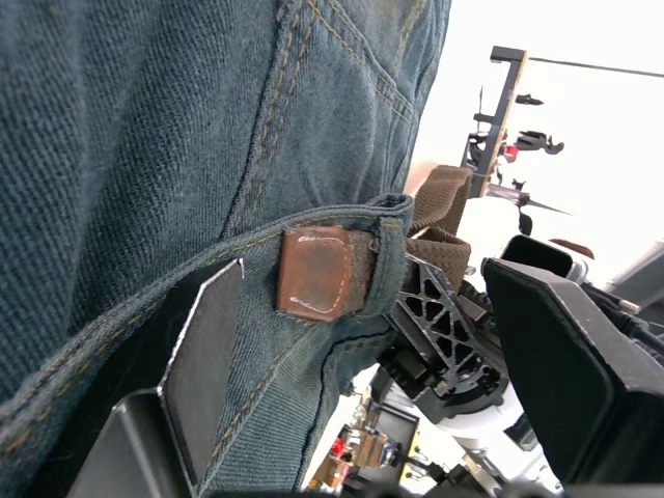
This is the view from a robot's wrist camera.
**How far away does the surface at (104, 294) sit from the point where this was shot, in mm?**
The camera is 70 millimetres from the surface at (104, 294).

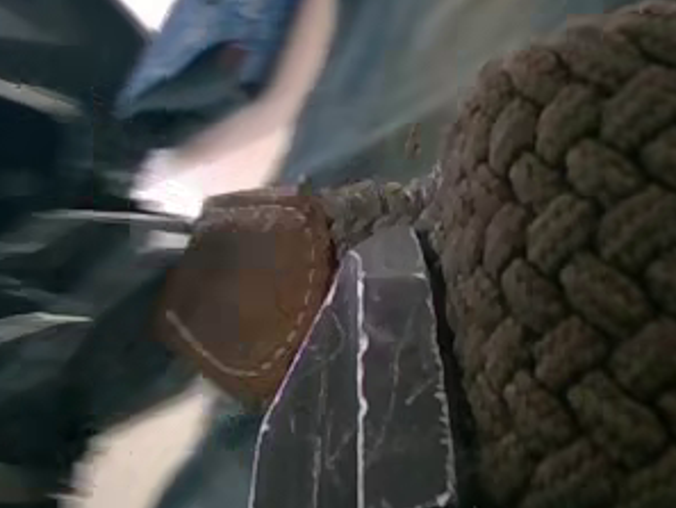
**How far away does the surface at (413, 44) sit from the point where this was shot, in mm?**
The camera is 444 millimetres from the surface at (413, 44).

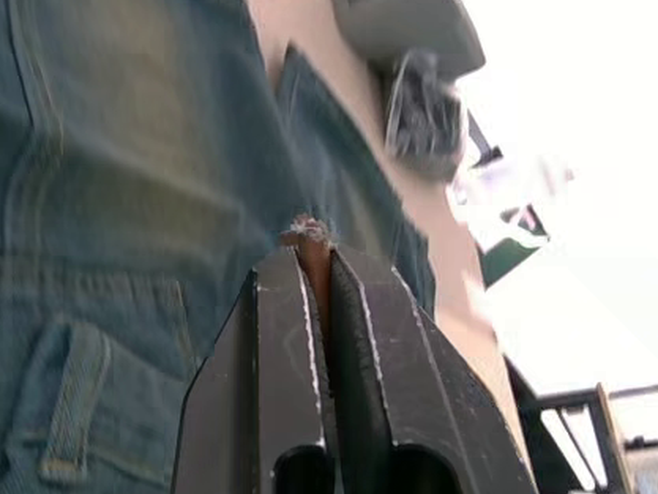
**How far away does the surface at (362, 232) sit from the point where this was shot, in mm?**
The camera is 510 millimetres from the surface at (362, 232).

